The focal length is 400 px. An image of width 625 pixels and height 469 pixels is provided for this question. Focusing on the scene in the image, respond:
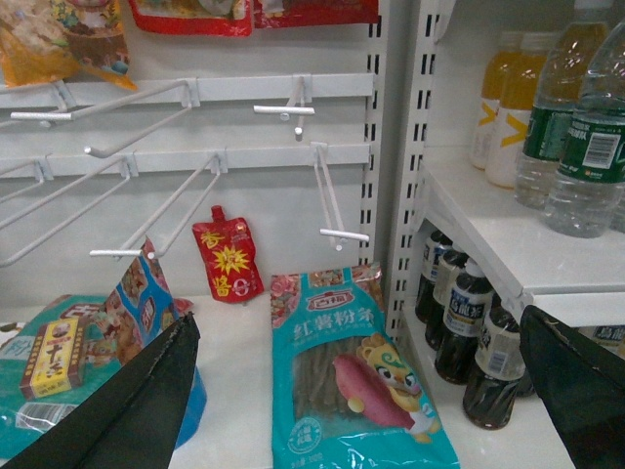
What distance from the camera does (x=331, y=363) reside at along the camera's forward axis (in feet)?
1.702

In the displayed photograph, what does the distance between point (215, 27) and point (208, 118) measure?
4.83 inches

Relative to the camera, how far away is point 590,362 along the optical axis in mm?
78

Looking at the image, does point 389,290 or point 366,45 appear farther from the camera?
point 389,290

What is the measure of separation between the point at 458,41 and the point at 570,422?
22.66 inches

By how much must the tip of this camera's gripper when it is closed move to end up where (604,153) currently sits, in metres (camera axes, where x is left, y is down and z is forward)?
(-0.249, -0.106, 0.252)

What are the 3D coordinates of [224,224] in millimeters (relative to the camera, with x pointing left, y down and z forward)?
(161, -35, 649)

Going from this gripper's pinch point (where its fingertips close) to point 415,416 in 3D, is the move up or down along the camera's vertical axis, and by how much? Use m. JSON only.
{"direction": "down", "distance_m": 0.177}

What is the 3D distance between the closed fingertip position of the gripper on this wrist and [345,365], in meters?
0.426

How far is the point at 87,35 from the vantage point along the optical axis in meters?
0.446

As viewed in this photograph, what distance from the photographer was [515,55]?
0.482 metres

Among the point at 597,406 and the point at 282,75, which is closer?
the point at 597,406

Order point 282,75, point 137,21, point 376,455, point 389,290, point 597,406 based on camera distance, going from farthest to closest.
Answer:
point 389,290, point 282,75, point 137,21, point 376,455, point 597,406

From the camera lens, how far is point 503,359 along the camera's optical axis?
468mm

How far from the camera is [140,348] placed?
0.382 metres

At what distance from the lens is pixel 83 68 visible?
18.85 inches

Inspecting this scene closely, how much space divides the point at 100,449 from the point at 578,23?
496 mm

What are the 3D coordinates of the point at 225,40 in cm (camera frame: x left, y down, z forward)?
(12.6, -27.0, 51.1)

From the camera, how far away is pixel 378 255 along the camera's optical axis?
75.4cm

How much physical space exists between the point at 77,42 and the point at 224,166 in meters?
0.223

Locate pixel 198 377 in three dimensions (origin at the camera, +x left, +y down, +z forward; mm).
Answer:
(162, 175, 516)

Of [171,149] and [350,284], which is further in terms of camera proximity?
[350,284]

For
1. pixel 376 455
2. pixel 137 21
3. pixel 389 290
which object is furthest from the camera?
pixel 389 290

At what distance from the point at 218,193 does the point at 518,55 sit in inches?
18.05

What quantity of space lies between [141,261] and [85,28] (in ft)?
0.906

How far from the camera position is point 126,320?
370 millimetres

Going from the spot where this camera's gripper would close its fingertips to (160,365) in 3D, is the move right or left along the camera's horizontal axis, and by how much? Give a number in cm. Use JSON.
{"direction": "left", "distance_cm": 4.1}
